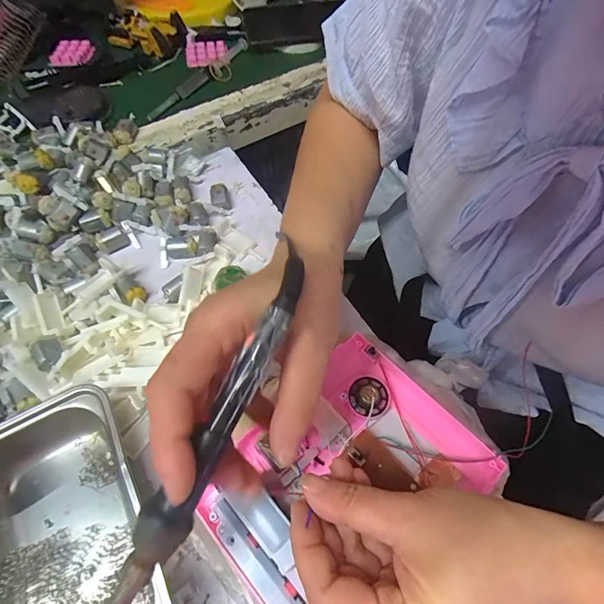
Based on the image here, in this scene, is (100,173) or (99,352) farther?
(100,173)

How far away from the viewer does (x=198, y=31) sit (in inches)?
22.03

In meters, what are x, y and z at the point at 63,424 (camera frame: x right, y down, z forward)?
(-0.173, 0.089, 0.274)

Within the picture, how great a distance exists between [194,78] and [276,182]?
1.699 ft

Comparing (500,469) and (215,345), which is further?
(500,469)

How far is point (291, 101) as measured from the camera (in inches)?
19.40

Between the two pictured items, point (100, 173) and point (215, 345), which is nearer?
point (215, 345)

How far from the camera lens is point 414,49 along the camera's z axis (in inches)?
9.92

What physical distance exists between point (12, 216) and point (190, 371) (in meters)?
0.324

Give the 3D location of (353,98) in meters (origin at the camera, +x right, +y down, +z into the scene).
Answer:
(0.042, -0.166, 0.308)

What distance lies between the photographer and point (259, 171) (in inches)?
38.55

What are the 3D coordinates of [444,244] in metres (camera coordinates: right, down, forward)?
(0.108, -0.044, 0.287)

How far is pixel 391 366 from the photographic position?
28.1 centimetres

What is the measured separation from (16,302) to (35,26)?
0.306 metres

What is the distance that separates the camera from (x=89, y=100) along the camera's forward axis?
1.616 ft

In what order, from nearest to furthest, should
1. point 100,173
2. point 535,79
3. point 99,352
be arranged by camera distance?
1. point 535,79
2. point 99,352
3. point 100,173

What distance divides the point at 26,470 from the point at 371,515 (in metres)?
0.253

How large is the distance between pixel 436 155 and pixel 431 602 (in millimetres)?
247

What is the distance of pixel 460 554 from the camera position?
0.161m

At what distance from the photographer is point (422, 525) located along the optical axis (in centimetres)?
17.1

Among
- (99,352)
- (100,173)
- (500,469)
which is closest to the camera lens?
(500,469)

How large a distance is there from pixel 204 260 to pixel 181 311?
5.7 cm

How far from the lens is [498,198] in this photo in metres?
0.210
